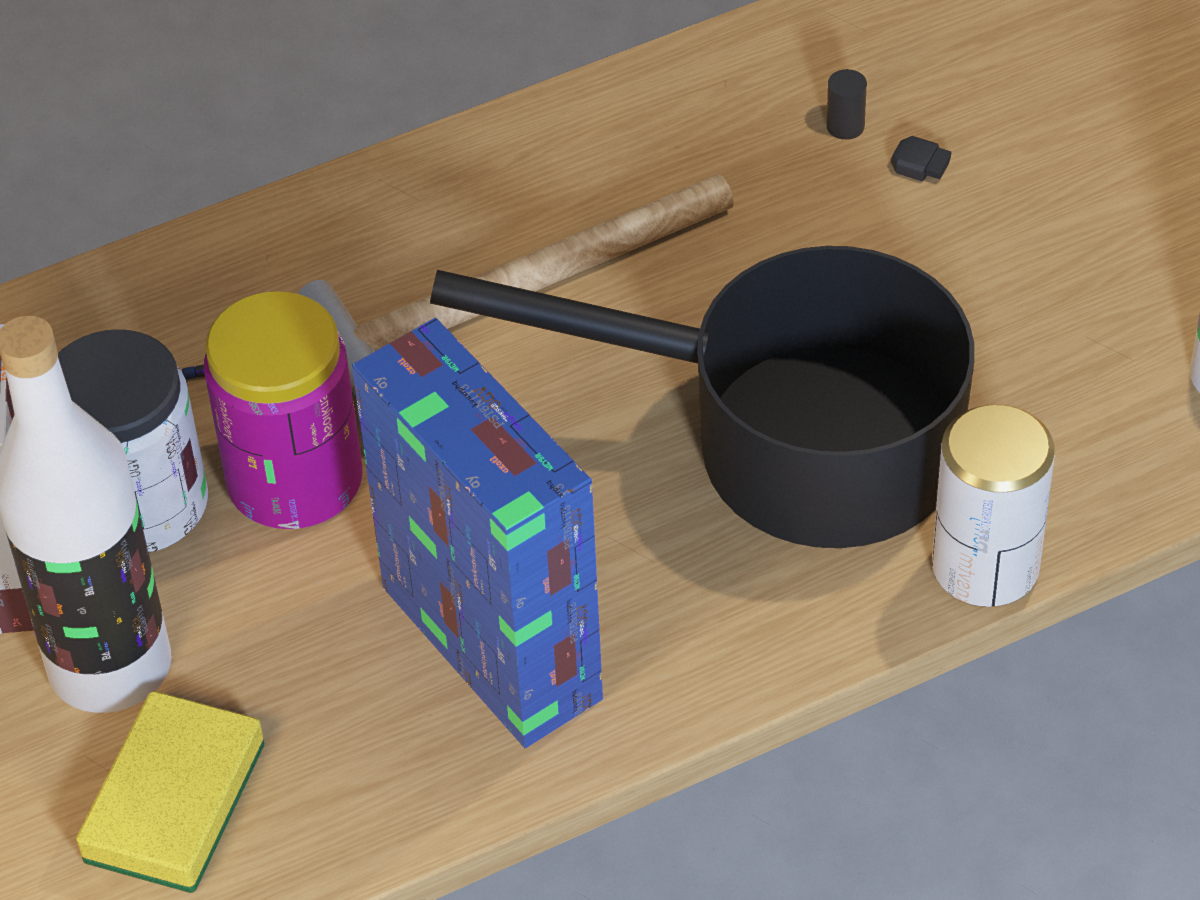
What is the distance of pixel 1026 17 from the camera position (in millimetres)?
2266

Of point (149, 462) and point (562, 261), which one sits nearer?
point (149, 462)

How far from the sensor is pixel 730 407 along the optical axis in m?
2.04

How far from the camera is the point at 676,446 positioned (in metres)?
2.03

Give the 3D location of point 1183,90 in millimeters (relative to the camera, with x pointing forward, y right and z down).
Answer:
(2215, 406, -250)

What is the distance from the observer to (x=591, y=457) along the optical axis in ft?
6.64

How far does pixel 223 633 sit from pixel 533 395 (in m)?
0.26

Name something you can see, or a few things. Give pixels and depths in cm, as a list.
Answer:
- bottle [76,536]: 178.0 cm
- box [482,530]: 175.3 cm

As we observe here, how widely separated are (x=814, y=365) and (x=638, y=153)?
0.23m

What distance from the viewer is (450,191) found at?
2.17 m

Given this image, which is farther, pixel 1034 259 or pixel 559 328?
pixel 1034 259

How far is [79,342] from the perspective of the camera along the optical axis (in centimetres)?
193.5

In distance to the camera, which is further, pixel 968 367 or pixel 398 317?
pixel 398 317

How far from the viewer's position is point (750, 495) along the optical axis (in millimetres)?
1963

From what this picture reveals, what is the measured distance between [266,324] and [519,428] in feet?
0.76

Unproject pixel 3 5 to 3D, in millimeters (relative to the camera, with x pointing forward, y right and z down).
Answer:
(3365, -631, -470)

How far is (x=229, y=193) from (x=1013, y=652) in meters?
0.93

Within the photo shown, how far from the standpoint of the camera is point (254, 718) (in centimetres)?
187.5
